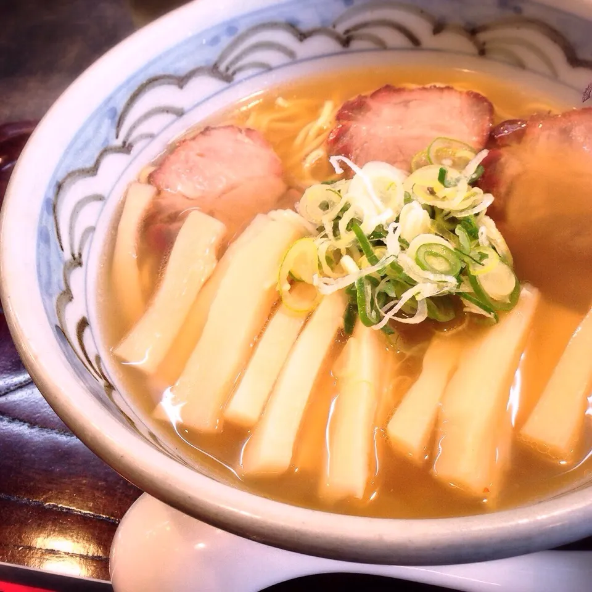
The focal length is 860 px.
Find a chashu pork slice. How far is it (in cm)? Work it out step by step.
Position in the image: (407, 123)
Endpoints: (330, 134), (493, 110)
Apparent span = sqrt((493 - 330)^2 + (134 - 110)^2) = 165 px
Physical span: about 5.4 cm
Depth = focal length * physical span / apparent span = 860 * 5.4 / 165 = 28.1 cm
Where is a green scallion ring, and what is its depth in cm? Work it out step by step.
Position in the image: (438, 259)
Endpoints: (417, 251), (461, 267)
Apparent span = sqrt((461 - 417)^2 + (267 - 251)^2) = 47 px
Physical span: about 1.3 cm
Depth = focal length * physical span / apparent span = 860 * 1.3 / 47 = 23.8 cm
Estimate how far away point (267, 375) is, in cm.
22.6
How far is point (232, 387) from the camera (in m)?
0.227
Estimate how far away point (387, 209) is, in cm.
24.0
